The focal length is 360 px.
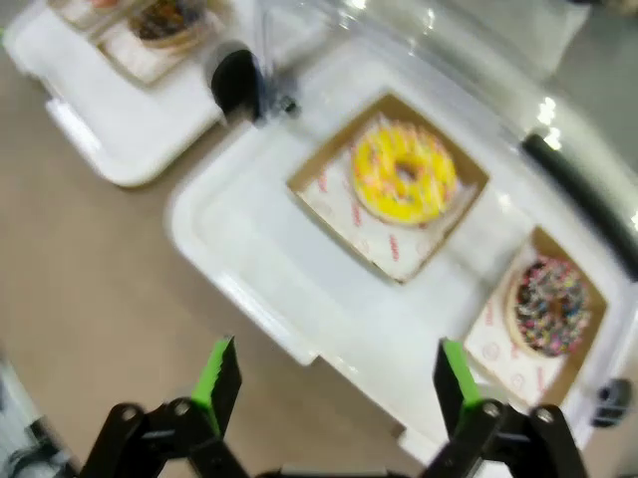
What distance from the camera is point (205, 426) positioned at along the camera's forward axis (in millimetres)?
86

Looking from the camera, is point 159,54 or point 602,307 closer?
point 602,307

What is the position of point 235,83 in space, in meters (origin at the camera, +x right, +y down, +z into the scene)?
(-0.076, -0.148, 0.296)

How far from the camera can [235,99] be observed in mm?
311

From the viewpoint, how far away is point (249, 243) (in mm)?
310

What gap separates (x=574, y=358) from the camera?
0.939 ft

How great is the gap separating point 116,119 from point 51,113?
0.120m

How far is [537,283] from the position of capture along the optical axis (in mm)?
281

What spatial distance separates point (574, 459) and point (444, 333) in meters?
0.247

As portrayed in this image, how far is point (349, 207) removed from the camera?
322 mm

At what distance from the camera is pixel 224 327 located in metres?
0.302

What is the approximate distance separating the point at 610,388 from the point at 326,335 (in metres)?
0.300

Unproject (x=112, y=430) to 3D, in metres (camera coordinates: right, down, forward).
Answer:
(-0.056, 0.050, 0.078)

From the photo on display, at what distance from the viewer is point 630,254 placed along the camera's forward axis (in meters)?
0.124

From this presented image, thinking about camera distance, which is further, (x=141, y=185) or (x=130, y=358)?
(x=141, y=185)

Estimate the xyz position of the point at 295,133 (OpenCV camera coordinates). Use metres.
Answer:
(-0.024, -0.109, 0.336)

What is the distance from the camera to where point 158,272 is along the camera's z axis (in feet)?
1.012

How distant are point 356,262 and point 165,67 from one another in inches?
11.43

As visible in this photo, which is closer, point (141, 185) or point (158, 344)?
point (158, 344)

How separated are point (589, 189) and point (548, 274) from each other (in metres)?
0.188

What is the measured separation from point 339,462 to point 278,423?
0.212 ft
